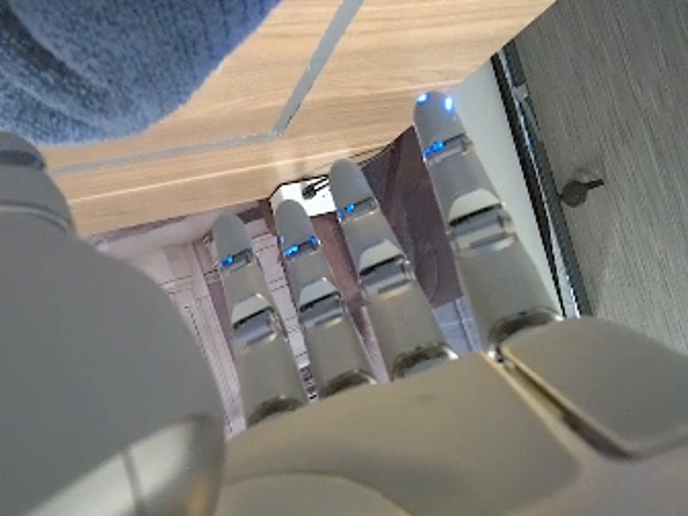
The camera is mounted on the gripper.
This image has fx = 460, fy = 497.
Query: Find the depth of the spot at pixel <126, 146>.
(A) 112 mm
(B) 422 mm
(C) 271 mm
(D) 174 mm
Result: (B) 422 mm
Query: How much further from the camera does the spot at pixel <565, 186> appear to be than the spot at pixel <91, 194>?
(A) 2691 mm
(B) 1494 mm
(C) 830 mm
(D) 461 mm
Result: (B) 1494 mm
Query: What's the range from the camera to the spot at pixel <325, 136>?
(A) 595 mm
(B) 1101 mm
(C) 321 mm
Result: (A) 595 mm
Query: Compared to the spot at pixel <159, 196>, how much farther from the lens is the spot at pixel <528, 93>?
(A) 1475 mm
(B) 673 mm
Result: (A) 1475 mm
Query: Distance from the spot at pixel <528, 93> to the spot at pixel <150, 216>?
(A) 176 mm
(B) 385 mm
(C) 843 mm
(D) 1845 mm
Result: (D) 1845 mm
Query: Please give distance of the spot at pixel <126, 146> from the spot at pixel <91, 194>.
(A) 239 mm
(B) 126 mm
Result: (B) 126 mm
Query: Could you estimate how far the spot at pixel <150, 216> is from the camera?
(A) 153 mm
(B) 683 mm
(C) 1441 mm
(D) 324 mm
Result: (B) 683 mm
